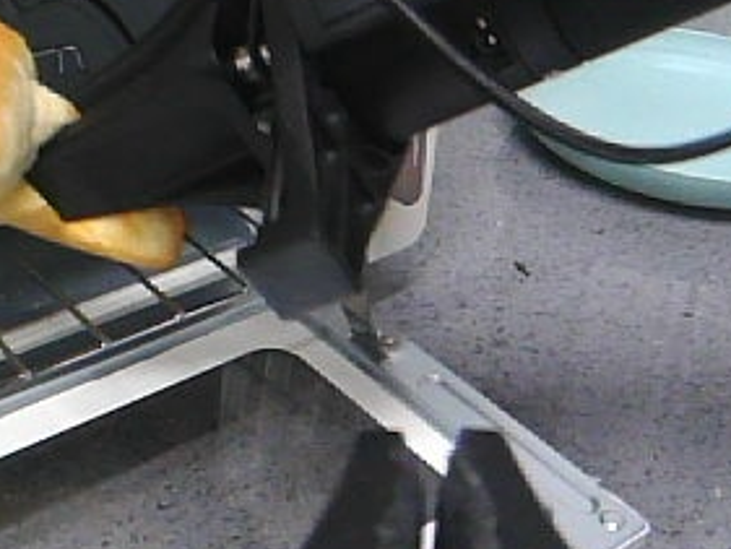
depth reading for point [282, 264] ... 259mm
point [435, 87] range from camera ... 282mm
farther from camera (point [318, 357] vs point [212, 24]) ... point [318, 357]
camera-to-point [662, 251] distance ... 555mm
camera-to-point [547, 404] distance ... 459mm
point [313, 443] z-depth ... 423mm
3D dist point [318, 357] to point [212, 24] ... 144mm
